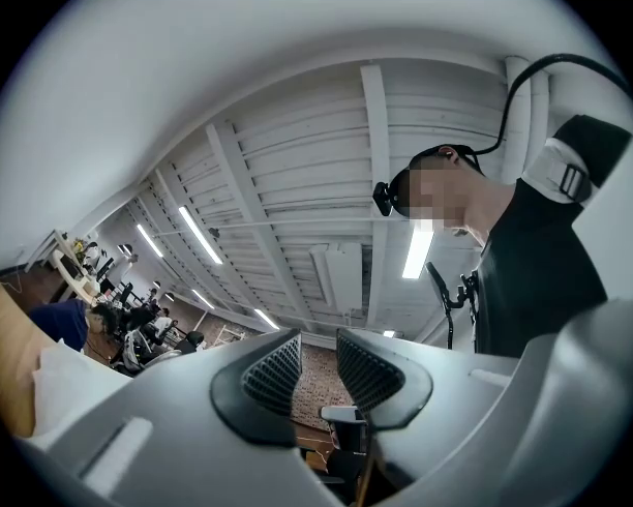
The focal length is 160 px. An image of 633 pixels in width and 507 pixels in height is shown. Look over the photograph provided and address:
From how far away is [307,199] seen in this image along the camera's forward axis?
2.010 metres

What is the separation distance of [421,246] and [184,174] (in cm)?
377.8

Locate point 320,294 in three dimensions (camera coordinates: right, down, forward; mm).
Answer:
(82, 937, 3489)

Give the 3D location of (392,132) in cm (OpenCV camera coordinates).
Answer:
(76.2, -121.3, 124.6)

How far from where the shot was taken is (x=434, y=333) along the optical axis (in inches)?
100.94

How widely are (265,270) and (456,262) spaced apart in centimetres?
367.8

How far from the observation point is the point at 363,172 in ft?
5.251

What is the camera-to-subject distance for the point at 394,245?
6.894ft

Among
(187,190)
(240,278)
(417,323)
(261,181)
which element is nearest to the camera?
(261,181)

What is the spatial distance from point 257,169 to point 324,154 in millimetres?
931

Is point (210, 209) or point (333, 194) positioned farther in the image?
point (210, 209)

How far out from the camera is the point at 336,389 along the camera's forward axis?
135.53 inches

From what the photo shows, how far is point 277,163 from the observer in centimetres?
176.8

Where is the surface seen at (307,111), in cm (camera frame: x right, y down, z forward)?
(-9.0, -148.0, 128.7)

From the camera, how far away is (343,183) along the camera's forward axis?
5.728ft

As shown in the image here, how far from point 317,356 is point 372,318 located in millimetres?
2555

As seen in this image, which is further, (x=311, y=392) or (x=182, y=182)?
(x=311, y=392)

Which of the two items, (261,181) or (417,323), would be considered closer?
(261,181)

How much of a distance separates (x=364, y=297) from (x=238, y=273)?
3.232 metres

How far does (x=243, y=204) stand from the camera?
1.913 m

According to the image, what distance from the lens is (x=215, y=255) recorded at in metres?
2.436

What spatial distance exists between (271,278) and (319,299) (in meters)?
1.247

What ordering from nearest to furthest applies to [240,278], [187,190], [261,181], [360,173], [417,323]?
[360,173] < [261,181] < [187,190] < [417,323] < [240,278]
